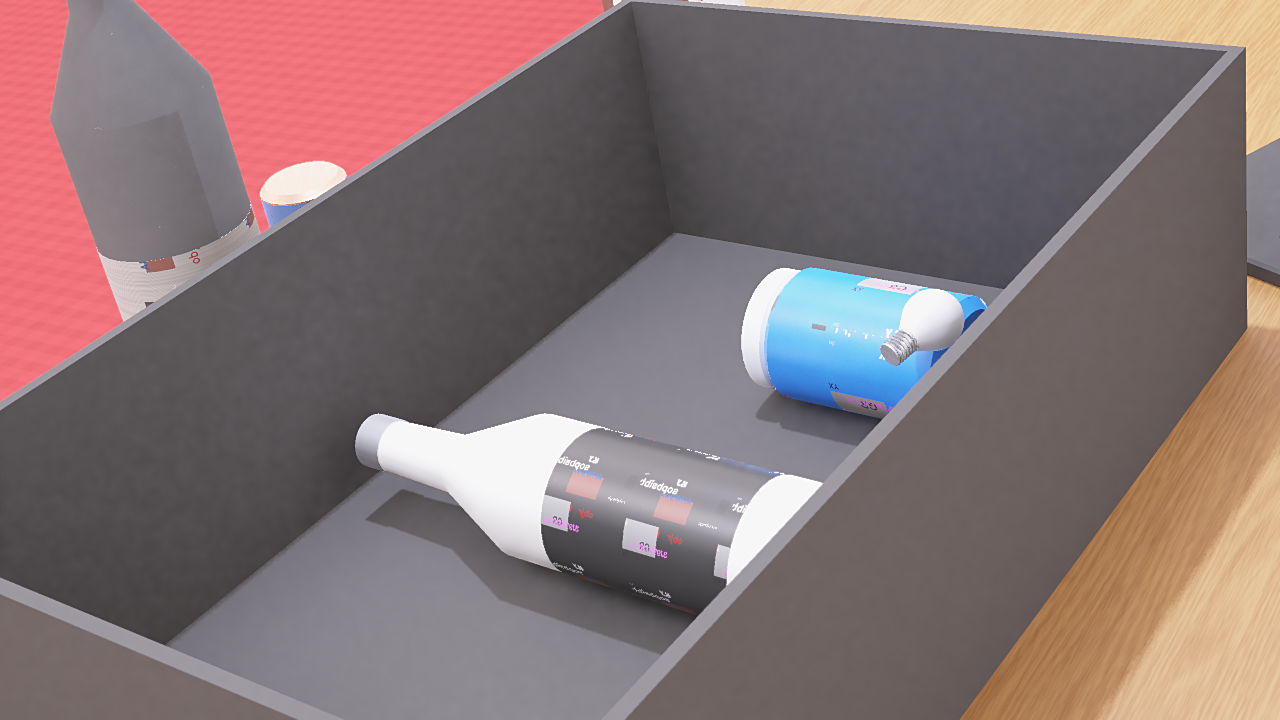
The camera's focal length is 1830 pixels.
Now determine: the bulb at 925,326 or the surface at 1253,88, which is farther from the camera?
surface at 1253,88
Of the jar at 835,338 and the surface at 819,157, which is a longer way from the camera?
surface at 819,157
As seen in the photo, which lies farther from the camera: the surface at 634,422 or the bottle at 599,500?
surface at 634,422
